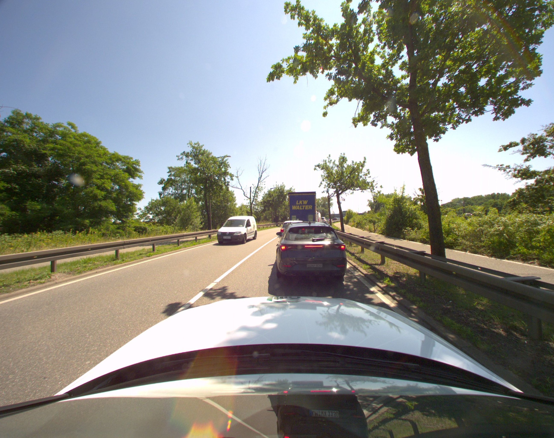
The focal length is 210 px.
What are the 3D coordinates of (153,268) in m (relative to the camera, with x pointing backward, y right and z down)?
(-6.59, -4.04, 1.61)

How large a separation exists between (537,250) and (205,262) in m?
10.1

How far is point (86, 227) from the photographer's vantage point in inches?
692

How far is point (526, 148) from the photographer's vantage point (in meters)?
10.8

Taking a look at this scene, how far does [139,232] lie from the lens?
2140 centimetres

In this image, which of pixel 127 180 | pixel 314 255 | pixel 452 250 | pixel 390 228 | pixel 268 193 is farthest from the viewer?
pixel 268 193

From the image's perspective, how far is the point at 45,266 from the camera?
7.41 m

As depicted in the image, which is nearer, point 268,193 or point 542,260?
point 542,260

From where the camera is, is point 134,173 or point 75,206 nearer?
point 75,206

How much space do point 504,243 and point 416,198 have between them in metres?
14.2

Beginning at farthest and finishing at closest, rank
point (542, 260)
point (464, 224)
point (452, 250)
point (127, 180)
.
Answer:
point (127, 180) > point (464, 224) > point (452, 250) > point (542, 260)

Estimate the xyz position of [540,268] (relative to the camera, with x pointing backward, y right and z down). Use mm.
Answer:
(-4987, 6238, 1199)

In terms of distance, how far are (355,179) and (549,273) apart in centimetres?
1046

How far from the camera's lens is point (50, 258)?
17.5 ft

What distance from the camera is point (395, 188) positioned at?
14022 mm

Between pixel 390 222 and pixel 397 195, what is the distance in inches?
71.8

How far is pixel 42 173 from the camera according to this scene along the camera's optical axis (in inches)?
680

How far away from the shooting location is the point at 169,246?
40.3 feet

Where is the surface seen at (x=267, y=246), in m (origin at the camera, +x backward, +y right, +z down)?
(-11.75, -0.76, 1.60)

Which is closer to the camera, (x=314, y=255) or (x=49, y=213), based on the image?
(x=314, y=255)

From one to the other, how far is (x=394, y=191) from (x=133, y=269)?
14.1m

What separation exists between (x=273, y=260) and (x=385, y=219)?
1035 centimetres

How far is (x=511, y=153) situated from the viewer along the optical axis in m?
11.2
